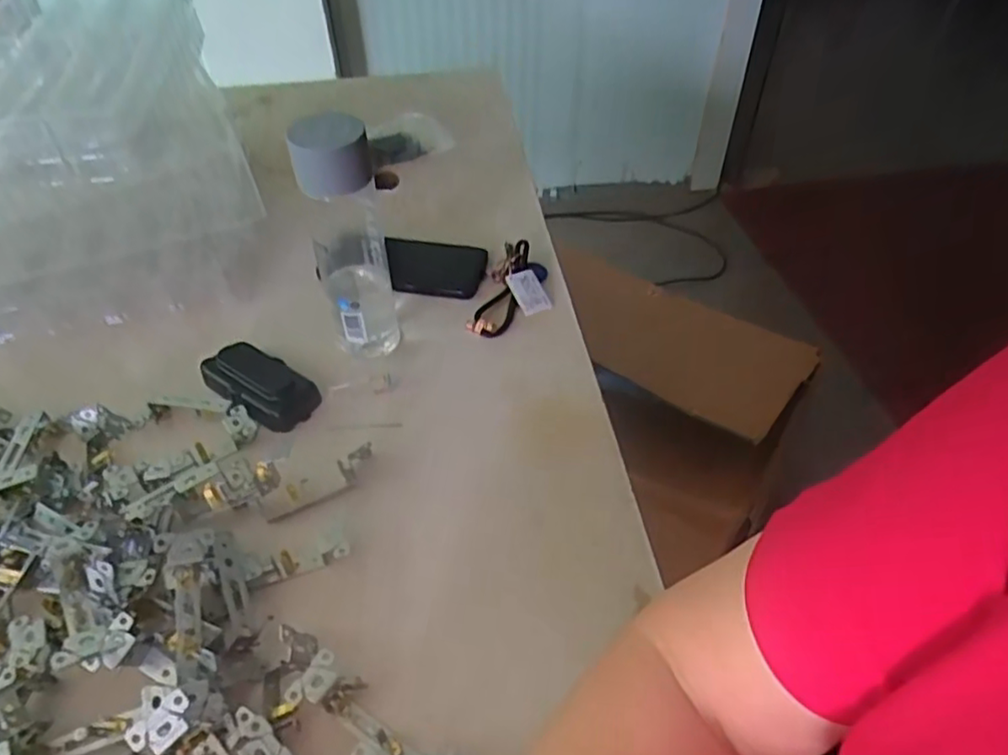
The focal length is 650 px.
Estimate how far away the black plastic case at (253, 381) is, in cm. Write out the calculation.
Edge pixels: (215, 354), (308, 418)
Physical size ≈ 9.5 cm
Size in pixels = √((308 - 215)² + (418 - 354)²) = 113 px
Distance = focal length · physical size / size in pixels = 650 · 9.5 / 113 = 54.6 cm
